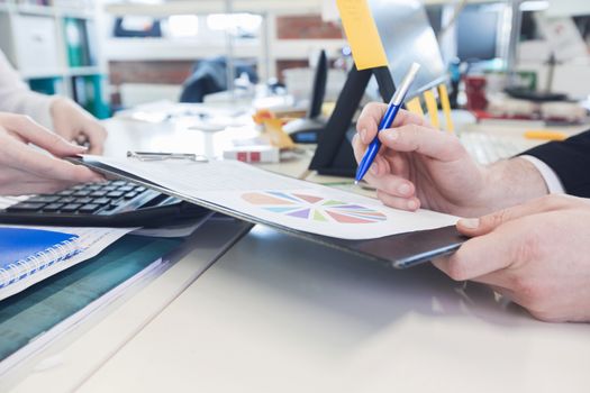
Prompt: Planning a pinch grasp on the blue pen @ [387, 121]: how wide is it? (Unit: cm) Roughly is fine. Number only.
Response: 1

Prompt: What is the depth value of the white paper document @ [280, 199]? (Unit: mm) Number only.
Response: 616

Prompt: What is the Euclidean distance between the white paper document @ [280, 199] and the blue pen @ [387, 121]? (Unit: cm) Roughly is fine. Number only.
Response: 12

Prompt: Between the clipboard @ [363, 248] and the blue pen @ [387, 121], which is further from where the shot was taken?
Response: blue pen

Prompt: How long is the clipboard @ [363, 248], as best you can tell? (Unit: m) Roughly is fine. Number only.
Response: 0.25

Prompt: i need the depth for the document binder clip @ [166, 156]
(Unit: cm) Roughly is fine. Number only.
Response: 74

